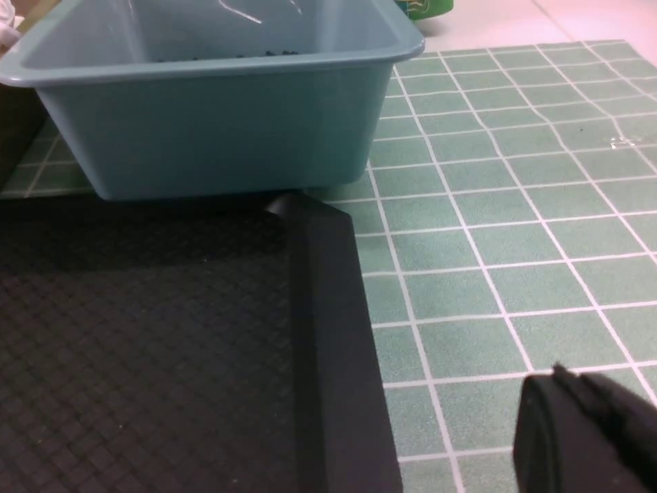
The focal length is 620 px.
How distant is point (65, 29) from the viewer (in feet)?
1.368

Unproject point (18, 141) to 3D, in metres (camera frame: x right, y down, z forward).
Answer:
(-0.219, -0.074, 0.445)

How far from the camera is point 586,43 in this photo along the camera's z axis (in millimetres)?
627

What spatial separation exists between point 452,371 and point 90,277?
20.4 centimetres

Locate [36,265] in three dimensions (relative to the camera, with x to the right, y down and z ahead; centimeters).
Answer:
(-16.7, 1.1, 36.0)

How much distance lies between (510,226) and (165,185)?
0.215m

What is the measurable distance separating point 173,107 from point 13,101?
0.151m

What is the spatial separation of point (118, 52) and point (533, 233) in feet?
1.212

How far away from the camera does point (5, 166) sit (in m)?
0.428

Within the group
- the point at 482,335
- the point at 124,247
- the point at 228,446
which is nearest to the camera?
the point at 228,446

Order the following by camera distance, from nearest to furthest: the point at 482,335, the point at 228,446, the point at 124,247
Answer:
the point at 228,446
the point at 482,335
the point at 124,247

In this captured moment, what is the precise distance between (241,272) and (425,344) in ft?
0.370

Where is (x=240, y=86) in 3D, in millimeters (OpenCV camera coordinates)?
(-47, -85, 333)

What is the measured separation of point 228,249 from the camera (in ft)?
1.209

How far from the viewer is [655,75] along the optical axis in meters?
0.557

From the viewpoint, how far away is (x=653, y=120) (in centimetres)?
48.8

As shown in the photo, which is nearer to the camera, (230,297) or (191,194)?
(230,297)

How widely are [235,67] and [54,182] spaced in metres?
0.192

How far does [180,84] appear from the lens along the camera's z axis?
0.328 meters

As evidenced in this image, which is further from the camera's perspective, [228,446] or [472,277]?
[472,277]

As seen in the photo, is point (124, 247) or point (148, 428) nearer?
point (148, 428)

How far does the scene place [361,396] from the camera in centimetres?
24.4

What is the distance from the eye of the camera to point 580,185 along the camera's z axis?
41.8 centimetres
